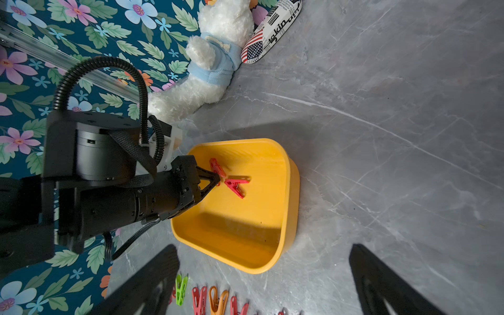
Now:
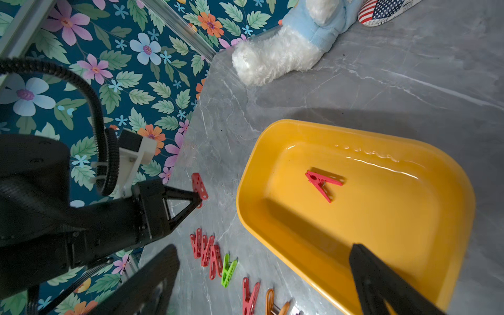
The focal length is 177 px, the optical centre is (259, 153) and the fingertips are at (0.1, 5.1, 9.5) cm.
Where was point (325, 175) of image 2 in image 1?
[238, 179]
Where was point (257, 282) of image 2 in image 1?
[204, 287]
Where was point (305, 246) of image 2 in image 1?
[230, 239]
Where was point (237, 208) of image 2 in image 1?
[174, 231]
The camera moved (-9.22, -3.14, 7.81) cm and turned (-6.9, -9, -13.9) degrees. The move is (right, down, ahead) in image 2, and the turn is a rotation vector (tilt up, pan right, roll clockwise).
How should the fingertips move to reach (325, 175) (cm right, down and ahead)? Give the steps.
Same point in image 1: (238, 179)
Lens distortion: small
Corrected for the turn = (238, 179) rotated by (6.9, 9, 13.9) degrees = (263, 155)
Shift in x = 263 - 325 = -62 px
Pixels from centre = 263 - 259 = 4 px
Depth = (focal length * move right - pixels from centre * move ahead) / shift = (177 * (-9.22) - 4 * 7.81) / (-62) = (-1631.94 - 31.24) / (-62) = -1663.18 / (-62) = 26.8 cm
Right of the camera = (x - centre x) * depth / focal length = (325 - 259) * 26.8 / 177 = 10.0 cm
Down from the camera = (y - centre y) * depth / focal length = (175 - 153) * 26.8 / 177 = 3.3 cm
Offset = (right, down, depth) - fingertips = (10.0, 3.3, 26.8) - (0.1, 5.1, 9.5) = (9.9, -1.8, 17.3) cm
If I closed now, would that point be between the fingertips? no
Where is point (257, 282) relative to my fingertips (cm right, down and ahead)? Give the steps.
Same point in image 1: (204, 287)
Lens distortion: small
Corrected for the turn = (204, 287) rotated by (6.9, 9, 13.9) degrees = (212, 240)
Shift in x = 212 - 257 = -45 px
Pixels from centre = 212 - 259 = -47 px
Depth = (focal length * move right - pixels from centre * move ahead) / shift = (177 * (-9.22) - (-47) * 7.81) / (-45) = (-1631.94 - (-367.07)) / (-45) = -1264.87 / (-45) = 28.1 cm
Right of the camera: about -0.3 cm
Down from the camera: about 19.3 cm
Offset = (right, down, depth) - fingertips = (-0.3, 19.3, 28.1) - (0.1, 5.1, 9.5) = (-0.4, 14.2, 18.6) cm
If I closed now, would that point be between the fingertips? no
